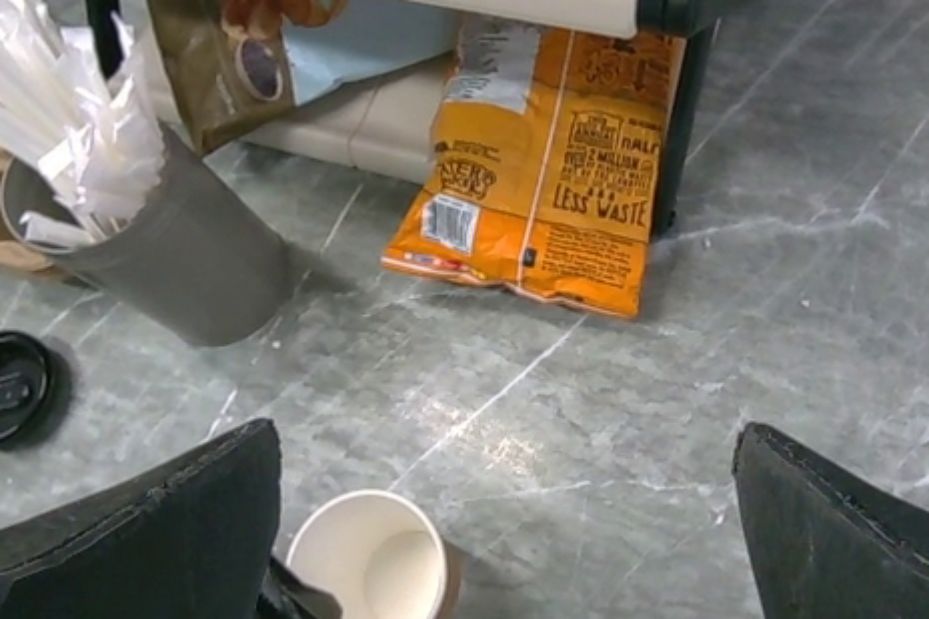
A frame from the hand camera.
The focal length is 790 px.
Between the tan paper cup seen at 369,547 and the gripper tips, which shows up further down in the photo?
the tan paper cup seen at 369,547
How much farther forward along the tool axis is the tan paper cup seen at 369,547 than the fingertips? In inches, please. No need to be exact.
5 in
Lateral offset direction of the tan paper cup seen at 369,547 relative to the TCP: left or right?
left
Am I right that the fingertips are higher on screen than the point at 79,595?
yes
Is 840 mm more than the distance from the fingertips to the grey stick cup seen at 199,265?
yes
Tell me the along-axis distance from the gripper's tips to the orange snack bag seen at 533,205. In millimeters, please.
310 mm
